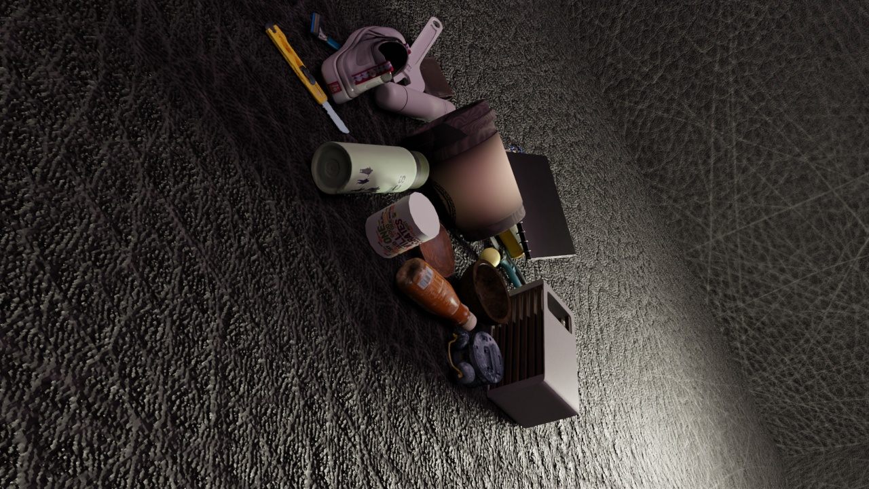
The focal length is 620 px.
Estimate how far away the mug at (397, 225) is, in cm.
97.8
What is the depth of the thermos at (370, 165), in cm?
98.7
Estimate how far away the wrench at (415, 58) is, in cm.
130.6
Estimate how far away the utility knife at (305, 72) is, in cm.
98.3
